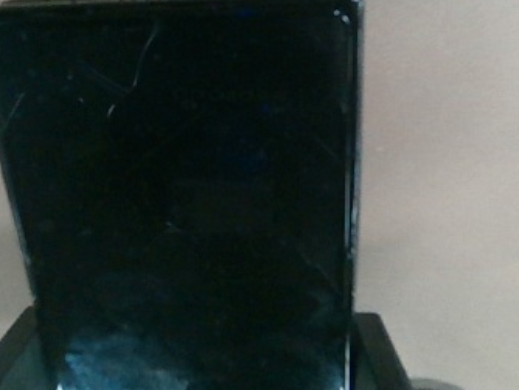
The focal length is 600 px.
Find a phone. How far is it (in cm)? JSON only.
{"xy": [176, 128], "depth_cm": 11.6}
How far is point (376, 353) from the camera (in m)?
0.128
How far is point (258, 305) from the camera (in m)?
0.130
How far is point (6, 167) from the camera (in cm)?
12.0
